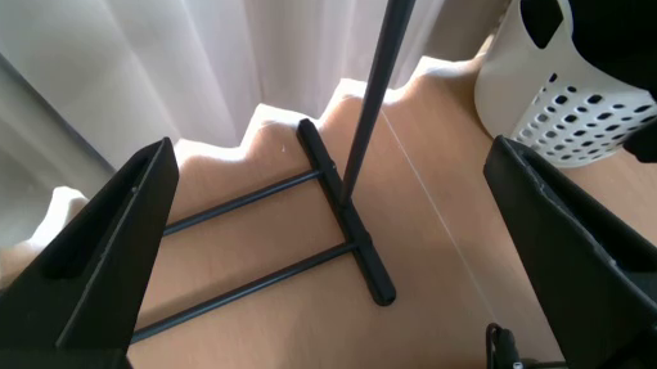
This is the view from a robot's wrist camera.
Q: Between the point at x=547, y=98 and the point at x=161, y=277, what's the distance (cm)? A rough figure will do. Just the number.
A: 75
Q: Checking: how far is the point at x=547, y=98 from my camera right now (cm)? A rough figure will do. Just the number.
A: 72
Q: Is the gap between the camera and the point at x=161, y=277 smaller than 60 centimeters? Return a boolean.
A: false
